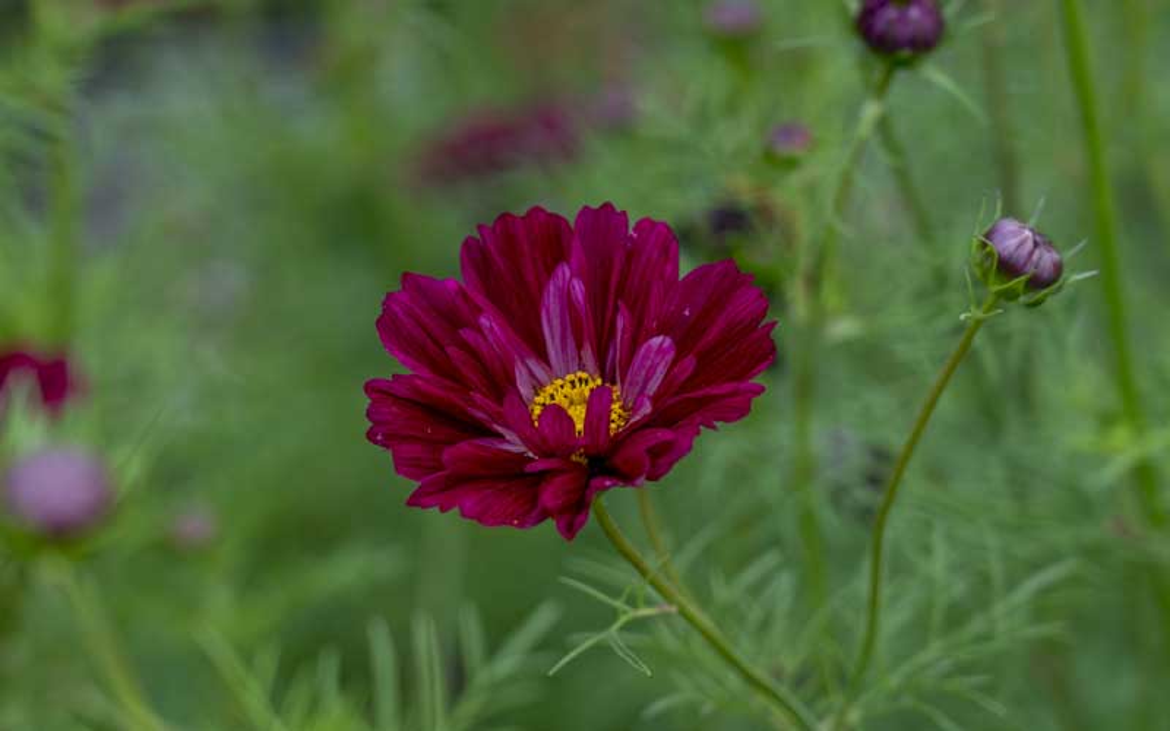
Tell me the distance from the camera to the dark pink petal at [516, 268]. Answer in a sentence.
Its depth is about 355 mm.
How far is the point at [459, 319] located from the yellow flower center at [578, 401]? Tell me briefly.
Roughly 30 mm in a straight line.
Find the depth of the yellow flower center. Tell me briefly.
Maybe 368 mm.
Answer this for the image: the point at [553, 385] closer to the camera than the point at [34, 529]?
Yes.
